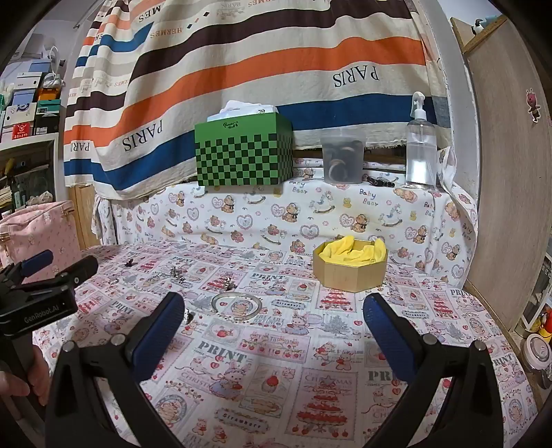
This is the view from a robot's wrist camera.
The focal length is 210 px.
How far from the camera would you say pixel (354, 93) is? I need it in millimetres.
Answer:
350 millimetres
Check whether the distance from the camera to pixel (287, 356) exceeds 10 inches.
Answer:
No
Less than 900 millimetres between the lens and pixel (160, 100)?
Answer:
Yes
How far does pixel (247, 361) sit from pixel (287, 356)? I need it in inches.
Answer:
1.5 inches
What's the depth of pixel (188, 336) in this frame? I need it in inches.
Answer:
8.0 inches
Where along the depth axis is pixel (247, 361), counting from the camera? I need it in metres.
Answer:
0.177 metres
